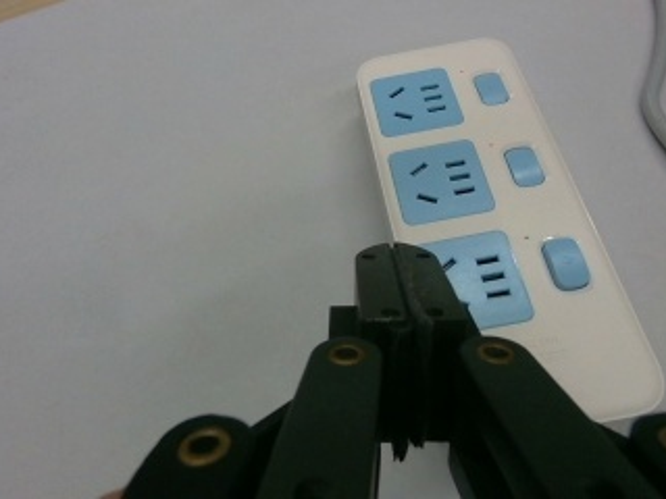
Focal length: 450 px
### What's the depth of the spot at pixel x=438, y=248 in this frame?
6.3in

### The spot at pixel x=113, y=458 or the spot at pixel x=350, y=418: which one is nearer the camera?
the spot at pixel x=350, y=418

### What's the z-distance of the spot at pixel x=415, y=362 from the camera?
3.1in

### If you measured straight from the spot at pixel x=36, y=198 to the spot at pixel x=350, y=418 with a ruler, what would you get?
9.3in

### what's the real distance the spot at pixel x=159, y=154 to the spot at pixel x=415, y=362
7.8in

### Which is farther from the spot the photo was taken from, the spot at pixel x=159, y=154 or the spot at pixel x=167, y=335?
the spot at pixel x=159, y=154

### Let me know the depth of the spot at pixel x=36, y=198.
9.2in

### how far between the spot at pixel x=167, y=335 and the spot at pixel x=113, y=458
1.9in

